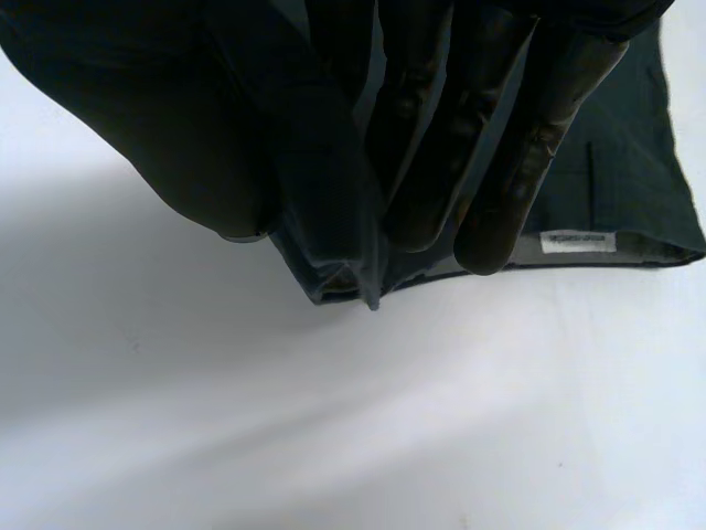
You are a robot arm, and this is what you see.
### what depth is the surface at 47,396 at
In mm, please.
162mm

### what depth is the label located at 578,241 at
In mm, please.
286mm

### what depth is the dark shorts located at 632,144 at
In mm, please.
320mm

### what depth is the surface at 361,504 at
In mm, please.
205mm

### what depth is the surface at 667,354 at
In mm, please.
316mm

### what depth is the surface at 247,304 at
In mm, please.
197mm

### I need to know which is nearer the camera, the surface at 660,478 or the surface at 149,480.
the surface at 149,480

